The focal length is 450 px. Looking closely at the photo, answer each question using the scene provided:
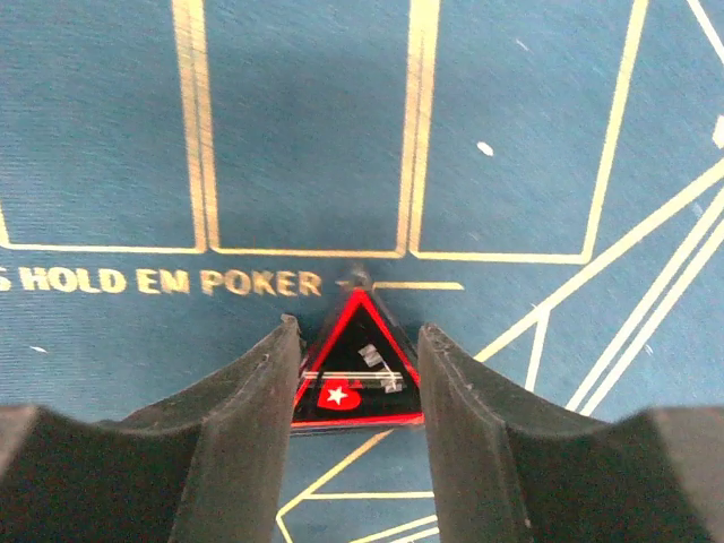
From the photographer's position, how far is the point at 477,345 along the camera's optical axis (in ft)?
0.516

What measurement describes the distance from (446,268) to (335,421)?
0.065 meters

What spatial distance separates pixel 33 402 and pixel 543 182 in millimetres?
187

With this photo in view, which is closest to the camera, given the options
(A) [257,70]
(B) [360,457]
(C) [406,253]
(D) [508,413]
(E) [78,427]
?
(E) [78,427]

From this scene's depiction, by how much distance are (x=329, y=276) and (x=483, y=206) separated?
54 millimetres

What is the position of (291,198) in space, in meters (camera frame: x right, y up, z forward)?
(-0.022, 0.023, 0.135)

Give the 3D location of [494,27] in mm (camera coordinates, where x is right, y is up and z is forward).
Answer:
(37, 69, 122)

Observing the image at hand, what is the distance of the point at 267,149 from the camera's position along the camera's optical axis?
0.129 m

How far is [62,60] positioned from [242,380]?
10.0 centimetres

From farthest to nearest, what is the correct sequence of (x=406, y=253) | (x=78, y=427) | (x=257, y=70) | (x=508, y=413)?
(x=406, y=253), (x=257, y=70), (x=508, y=413), (x=78, y=427)

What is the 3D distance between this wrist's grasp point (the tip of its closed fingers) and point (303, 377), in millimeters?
23

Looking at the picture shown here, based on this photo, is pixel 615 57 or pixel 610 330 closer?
pixel 615 57

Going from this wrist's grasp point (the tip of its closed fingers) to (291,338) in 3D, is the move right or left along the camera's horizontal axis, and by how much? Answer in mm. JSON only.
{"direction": "left", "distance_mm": 20}

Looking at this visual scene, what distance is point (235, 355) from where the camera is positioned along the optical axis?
152 mm

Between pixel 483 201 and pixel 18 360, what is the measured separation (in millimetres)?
162

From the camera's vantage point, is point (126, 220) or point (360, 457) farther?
point (360, 457)

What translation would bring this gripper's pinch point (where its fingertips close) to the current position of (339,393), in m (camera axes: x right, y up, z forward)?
(-0.006, -0.020, 0.002)

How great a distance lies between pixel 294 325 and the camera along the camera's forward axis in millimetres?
145

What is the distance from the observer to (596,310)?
0.510 feet

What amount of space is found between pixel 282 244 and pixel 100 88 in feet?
0.215

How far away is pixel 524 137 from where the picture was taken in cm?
13.3

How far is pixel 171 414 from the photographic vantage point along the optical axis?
74 mm

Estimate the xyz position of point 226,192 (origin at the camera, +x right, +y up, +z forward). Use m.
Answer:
(-0.041, 0.025, 0.133)

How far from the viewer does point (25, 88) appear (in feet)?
0.392

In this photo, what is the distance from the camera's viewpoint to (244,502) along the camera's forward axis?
8.2cm

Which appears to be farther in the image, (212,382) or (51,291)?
(51,291)

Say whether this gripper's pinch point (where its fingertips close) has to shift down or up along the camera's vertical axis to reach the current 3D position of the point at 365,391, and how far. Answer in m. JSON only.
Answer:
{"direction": "down", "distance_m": 0.020}
